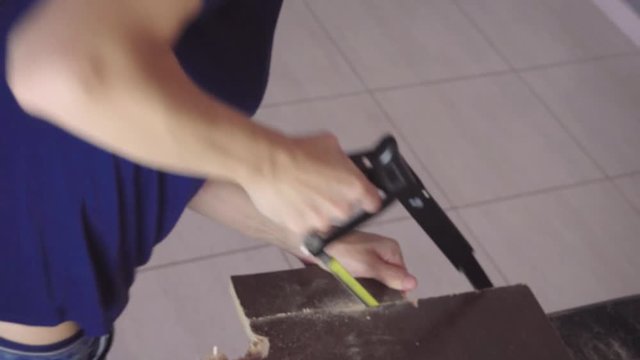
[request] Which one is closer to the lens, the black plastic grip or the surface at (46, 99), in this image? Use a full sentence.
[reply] Of the black plastic grip and the surface at (46, 99), the camera is closer to the surface at (46, 99).
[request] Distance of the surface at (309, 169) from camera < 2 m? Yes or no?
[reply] Yes.
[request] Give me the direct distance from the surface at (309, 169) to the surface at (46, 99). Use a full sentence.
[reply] The surface at (309, 169) and the surface at (46, 99) are 0.247 m apart.
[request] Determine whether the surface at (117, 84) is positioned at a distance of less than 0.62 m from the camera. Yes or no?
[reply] No.
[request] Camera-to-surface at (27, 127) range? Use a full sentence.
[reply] The image puts the surface at (27, 127) at a depth of 1.201 m.
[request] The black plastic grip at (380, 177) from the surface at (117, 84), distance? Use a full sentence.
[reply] In the real scene, the black plastic grip at (380, 177) and the surface at (117, 84) are separated by 0.277 m, point to point.
